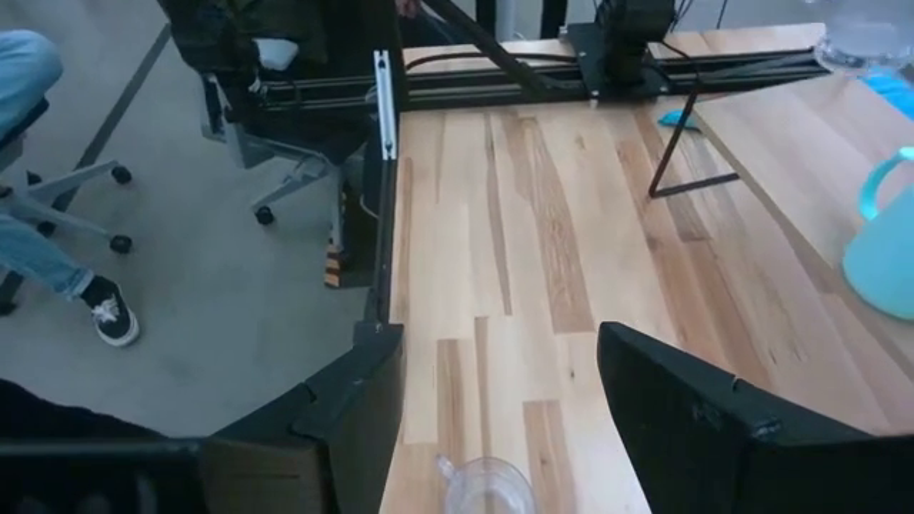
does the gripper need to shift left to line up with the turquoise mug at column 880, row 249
No.
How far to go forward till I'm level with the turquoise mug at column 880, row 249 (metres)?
Around 0.217 m.
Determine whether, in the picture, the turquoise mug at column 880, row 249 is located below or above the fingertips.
Above.
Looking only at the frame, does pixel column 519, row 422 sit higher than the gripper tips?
No.
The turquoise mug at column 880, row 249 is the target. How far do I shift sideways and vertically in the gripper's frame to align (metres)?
Right 0.293 m; down 0.054 m.
